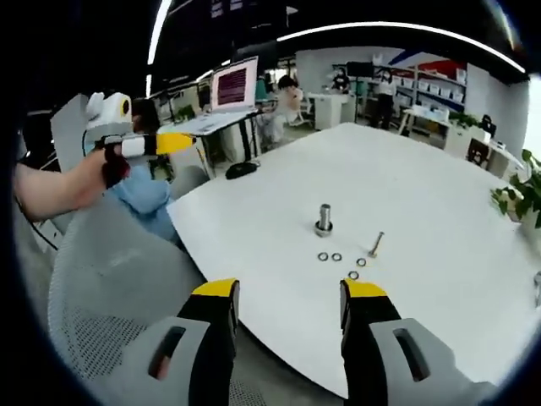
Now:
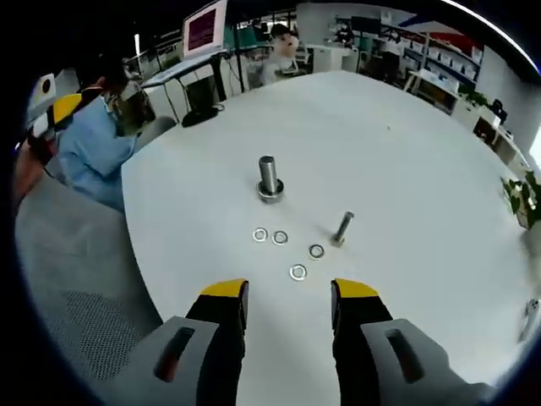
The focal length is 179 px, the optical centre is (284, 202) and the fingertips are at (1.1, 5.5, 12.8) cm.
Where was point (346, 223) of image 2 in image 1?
[379, 240]
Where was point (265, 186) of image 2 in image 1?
[321, 225]
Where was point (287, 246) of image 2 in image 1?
[342, 262]
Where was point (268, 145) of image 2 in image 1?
[309, 193]
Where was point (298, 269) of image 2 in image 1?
[353, 274]
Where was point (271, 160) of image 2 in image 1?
[328, 206]
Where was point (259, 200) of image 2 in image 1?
[315, 235]
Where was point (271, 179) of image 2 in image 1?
[326, 220]
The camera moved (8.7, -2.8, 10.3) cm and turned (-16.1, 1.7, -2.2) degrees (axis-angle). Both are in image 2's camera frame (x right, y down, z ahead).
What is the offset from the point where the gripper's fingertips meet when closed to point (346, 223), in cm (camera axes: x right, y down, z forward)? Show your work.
Same point in image 1: (379, 240)
Lens distortion: too large to triangulate
Depth ≈ 16.9 cm
Right of the camera ≈ 6.1 cm
Down from the camera ≈ 2.1 cm
Offset = (right, down, depth) − fingertips = (6.1, 2.1, 16.9) − (1.1, 5.5, 12.8) = (5.0, -3.4, 4.1) cm
Between the fingers? no
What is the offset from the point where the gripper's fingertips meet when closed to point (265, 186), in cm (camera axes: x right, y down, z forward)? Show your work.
Same point in image 1: (321, 225)
Lens distortion: small
Without the rotation = (321, 225) rotated by (16.1, -1.7, 2.2) degrees = (316, 176)
Shift in x = 316 − 265 = 51 px
Pixels from centre = 316 − 284 = 32 px
Depth = (focal length × move right − pixels from centre × move ahead) / shift = (179 × 8.7 − 32 × 10.3) / 51 = (1557.3 − 329.6) / 51 = 1227.7 / 51 = 24.1 cm
Right of the camera = (x − centre x) × depth / focal length = (265 − 284) × 24.1 / 179 = -2.6 cm
Down from the camera = (y − centre y) × depth / focal length = (186 − 202) × 24.1 / 179 = -2.2 cm
Offset = (right, down, depth) − fingertips = (-2.6, -2.2, 24.1) − (1.1, 5.5, 12.8) = (-3.7, -7.7, 11.3) cm
Between the fingers? no
